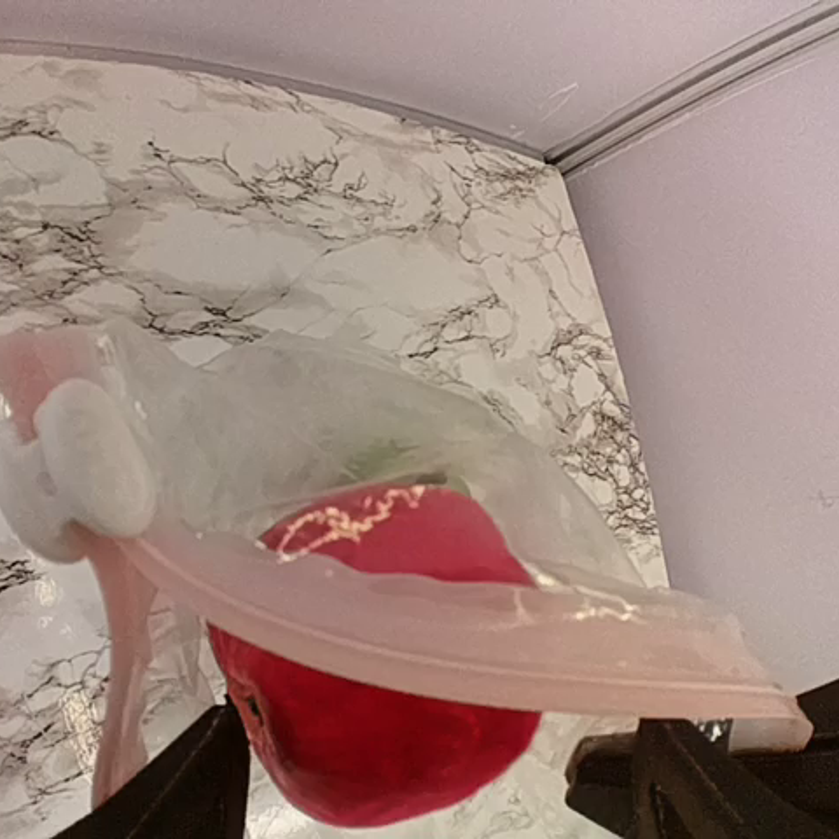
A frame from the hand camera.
lateral correction for the bag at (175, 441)	left by 13.8 cm
pre-approach end effector alignment for the red apple	left by 1.3 cm, down by 0.1 cm
depth of the bag	29.1 cm
